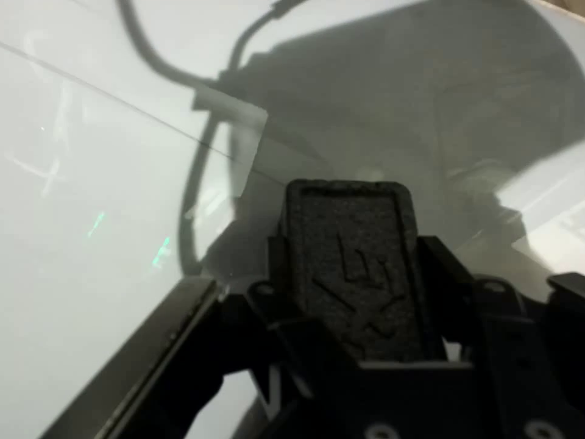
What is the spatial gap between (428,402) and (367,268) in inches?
2.76

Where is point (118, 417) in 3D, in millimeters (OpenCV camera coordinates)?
(-31, 35, 79)

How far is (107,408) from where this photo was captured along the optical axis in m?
0.08

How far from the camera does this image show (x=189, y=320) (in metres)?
0.11

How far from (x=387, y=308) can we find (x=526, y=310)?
41mm

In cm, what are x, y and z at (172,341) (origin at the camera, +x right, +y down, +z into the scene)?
(-2.7, 2.7, 9.9)

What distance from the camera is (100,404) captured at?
81mm

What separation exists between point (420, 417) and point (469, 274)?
0.212 feet

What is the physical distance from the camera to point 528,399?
0.258 feet

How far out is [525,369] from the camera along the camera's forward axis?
8.8 cm

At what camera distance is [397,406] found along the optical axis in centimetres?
8.2

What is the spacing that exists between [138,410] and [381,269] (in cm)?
9.7

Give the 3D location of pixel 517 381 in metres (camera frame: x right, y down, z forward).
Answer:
(0.041, 0.030, 0.084)

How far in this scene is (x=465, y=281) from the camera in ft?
0.43

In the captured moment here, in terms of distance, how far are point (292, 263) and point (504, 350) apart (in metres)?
0.07

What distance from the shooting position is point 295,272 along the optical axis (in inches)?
5.90

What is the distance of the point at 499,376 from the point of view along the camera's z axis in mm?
86

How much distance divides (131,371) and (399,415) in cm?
5.3
